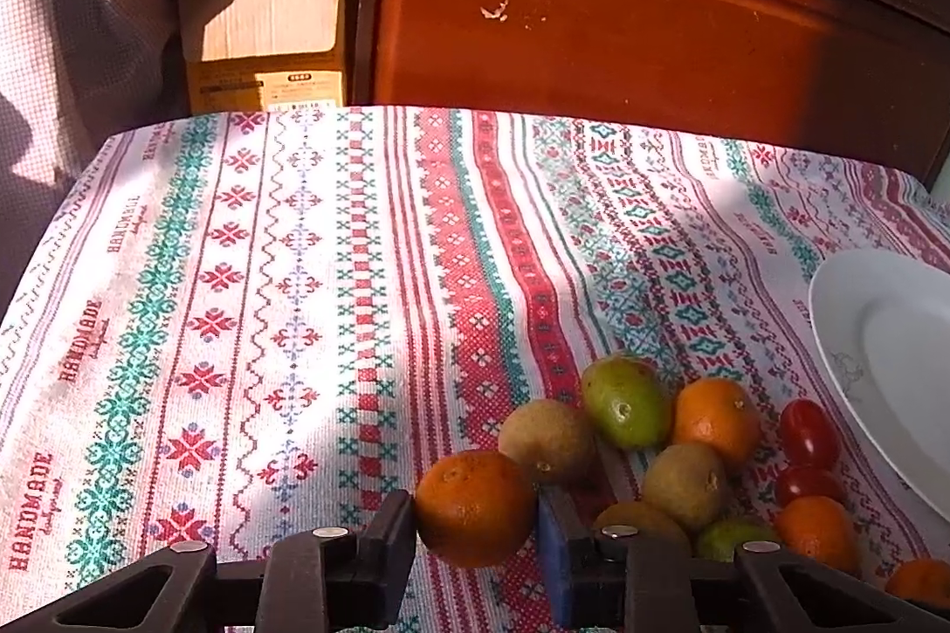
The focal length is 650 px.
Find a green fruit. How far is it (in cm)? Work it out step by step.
Position in the image: (627, 404)
Endpoints: (619, 356), (635, 449)
Apparent size = sqrt((635 - 619)**2 + (449 - 356)**2) = 94 px
Physical size ~ 3.1 cm
Depth = focal length * physical size / apparent size = 650 * 3.1 / 94 = 21.4 cm
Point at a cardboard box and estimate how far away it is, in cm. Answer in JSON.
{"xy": [263, 30], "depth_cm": 42.4}
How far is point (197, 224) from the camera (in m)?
0.266
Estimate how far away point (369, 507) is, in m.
0.183
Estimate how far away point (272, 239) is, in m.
0.267
